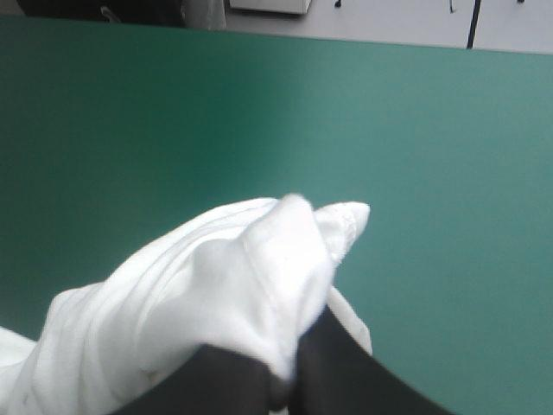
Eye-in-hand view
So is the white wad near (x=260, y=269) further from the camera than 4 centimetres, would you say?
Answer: yes
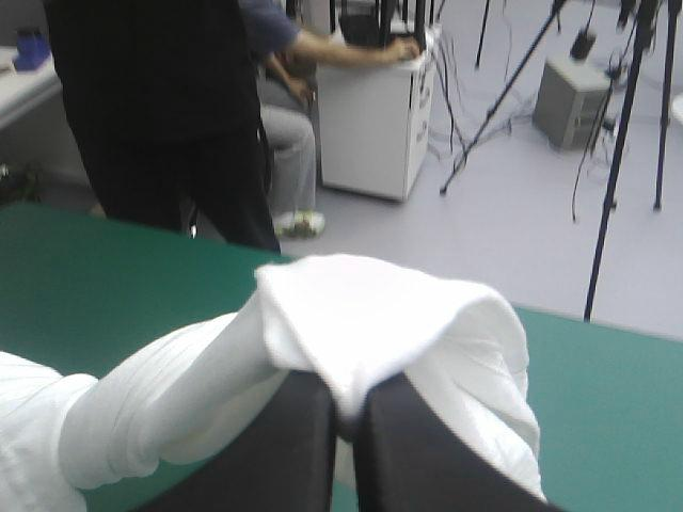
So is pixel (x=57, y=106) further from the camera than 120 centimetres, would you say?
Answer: yes
